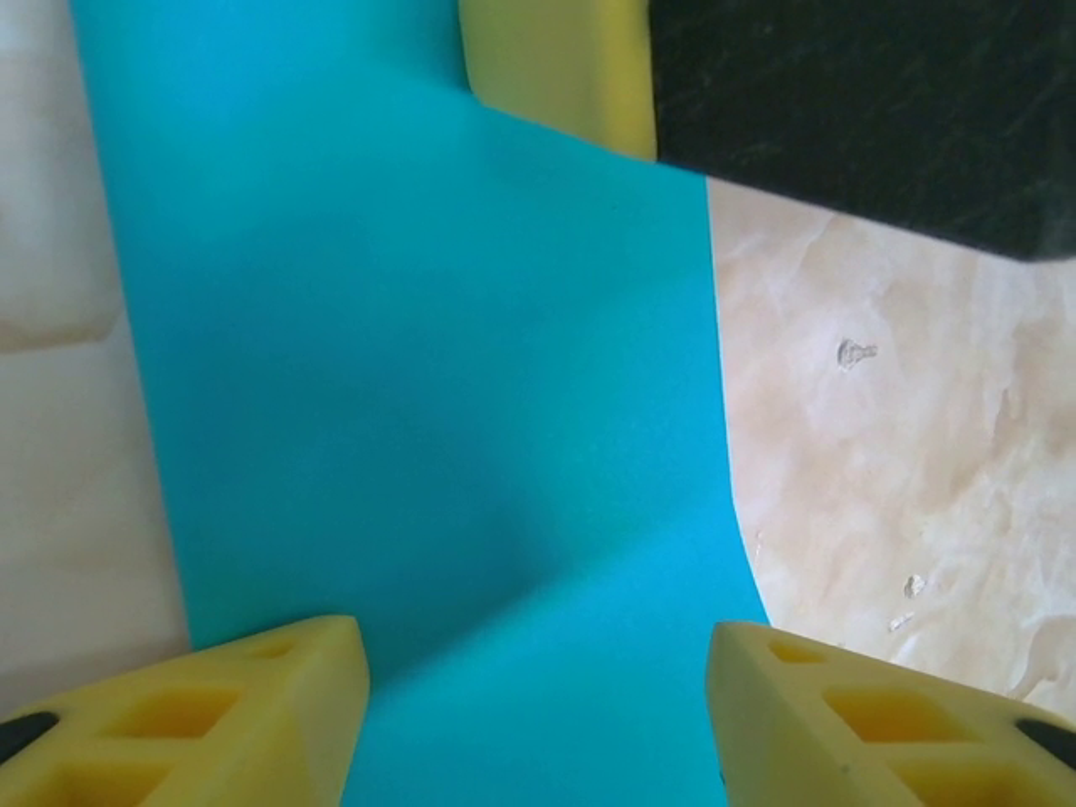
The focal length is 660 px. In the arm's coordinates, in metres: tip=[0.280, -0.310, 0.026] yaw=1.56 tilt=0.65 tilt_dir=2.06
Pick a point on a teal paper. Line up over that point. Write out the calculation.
Teal paper: at (424, 323)
Going straight down, the gripper lands at: (487, 615)
Offset right in the image ≈ -0.010 m
Offset up in the image ≈ 0.046 m
Image right, in the arm's axes = (cos(yaw), sin(yaw)) = (cos(1.56), sin(1.56)) = (0.011, 1.000)
Image up, in the arm's axes = (-sin(yaw), cos(yaw)) = (-1.000, 0.011)
Move = offset right · image right + offset up · image up = -0.010 · (0.011, 1.000) + 0.046 · (-1.000, 0.011) = (-0.046, -0.009) m
New position = tip + move = (0.280, -0.310) + (-0.046, -0.009) = (0.234, -0.319) m
Distance to move = √((-0.046)² + (-0.009)²) = 0.047 m
Lined up before the move (within 0.02 m)? 0.047 ≥ 0.02, so no
